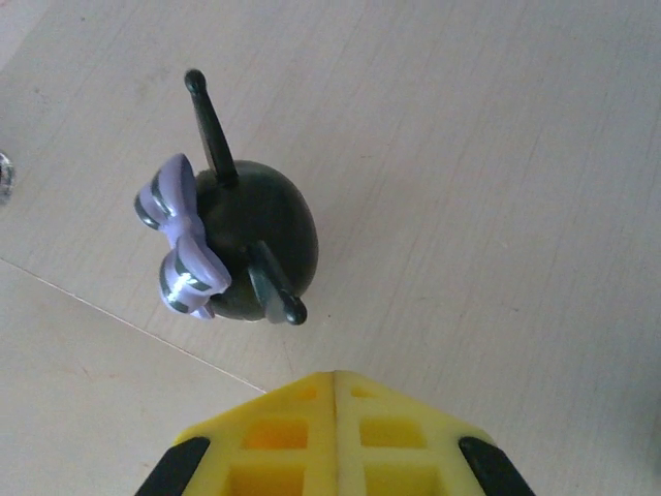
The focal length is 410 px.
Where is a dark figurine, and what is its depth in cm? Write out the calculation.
Pixel: (238, 224)
Edge pixels: (149, 226), (291, 183)
Apparent size = √((291 - 149)² + (226 - 183)²) = 148 px
Real size ≈ 3.1 cm
Depth = focal length · real size / apparent size = 410 · 3.1 / 148 = 8.6 cm
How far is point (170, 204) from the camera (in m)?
0.077
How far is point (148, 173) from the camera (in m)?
0.142
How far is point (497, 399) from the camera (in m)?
0.117
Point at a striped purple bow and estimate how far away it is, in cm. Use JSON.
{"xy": [193, 274], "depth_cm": 7.3}
